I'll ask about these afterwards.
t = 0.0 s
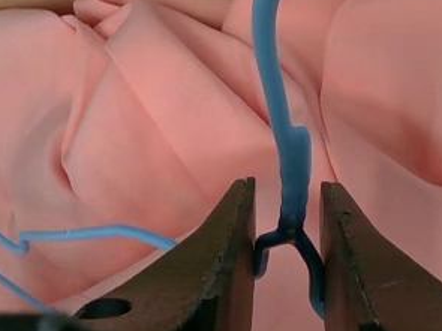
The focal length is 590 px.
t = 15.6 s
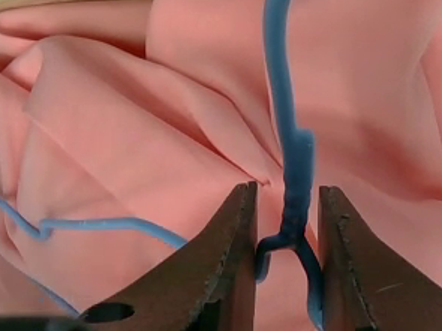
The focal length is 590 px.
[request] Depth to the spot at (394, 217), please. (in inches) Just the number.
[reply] 8.3
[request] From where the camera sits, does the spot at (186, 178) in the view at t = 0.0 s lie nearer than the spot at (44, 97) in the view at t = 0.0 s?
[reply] Yes
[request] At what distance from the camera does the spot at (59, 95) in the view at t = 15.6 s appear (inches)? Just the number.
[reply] 9.7
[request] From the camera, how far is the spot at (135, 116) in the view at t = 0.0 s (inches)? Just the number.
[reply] 11.5
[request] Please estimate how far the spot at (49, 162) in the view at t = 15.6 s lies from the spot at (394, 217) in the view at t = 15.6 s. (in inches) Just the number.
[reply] 5.7
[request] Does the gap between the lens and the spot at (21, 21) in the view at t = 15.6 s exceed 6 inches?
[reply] Yes
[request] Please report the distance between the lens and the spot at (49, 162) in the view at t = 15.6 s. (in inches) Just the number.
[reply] 10.1
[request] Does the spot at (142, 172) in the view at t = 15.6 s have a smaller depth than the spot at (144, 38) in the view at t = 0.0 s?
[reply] Yes
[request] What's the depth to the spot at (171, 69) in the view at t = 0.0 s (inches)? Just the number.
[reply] 11.3
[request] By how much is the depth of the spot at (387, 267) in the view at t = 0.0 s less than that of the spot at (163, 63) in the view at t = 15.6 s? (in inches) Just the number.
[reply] 6.7
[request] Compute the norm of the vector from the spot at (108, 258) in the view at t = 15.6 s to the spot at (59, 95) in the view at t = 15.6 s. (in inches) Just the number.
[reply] 3.0
